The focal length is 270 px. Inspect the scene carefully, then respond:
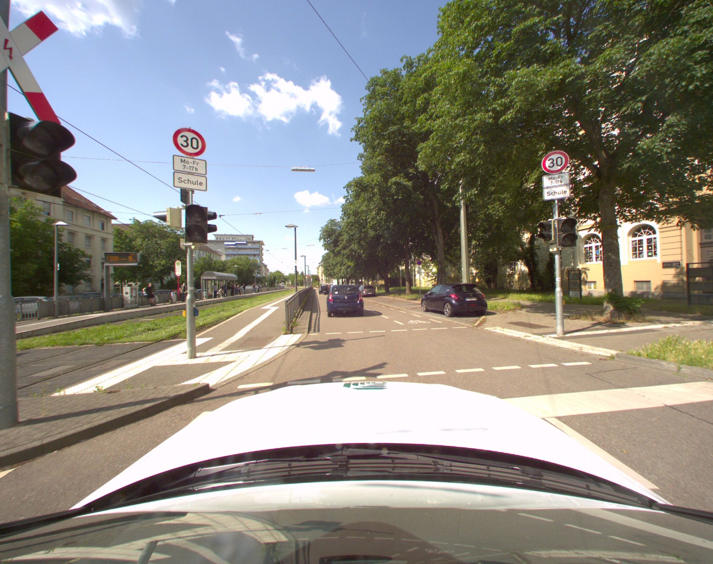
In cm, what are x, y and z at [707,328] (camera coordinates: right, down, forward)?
(880, 122, 679)

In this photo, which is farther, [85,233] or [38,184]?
[85,233]

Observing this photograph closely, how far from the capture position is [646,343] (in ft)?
16.1

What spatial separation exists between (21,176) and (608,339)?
10257 millimetres

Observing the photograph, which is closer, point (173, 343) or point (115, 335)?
point (173, 343)

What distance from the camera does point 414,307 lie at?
16401 millimetres

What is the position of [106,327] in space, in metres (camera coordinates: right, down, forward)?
(-10.27, 1.85, 10.72)

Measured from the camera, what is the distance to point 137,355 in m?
5.97

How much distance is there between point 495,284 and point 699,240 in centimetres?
2744

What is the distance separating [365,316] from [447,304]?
3.64 m

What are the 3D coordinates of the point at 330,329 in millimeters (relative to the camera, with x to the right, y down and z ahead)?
(-1028, 1603, 8914)

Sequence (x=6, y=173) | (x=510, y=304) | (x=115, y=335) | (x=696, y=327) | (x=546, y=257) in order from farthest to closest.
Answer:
(x=546, y=257), (x=510, y=304), (x=115, y=335), (x=696, y=327), (x=6, y=173)

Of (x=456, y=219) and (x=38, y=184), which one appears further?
(x=456, y=219)

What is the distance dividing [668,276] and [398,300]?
55.3ft

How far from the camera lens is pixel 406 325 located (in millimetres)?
9359

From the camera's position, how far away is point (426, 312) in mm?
13155

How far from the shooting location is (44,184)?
2896 mm

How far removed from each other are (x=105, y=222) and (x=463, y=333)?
219 ft

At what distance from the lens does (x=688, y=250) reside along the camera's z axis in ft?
50.4

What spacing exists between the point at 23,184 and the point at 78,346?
6977 mm

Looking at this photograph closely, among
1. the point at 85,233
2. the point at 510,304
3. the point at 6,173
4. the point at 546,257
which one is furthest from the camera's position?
the point at 85,233

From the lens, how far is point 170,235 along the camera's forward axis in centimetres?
4321

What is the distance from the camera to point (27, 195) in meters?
2.84
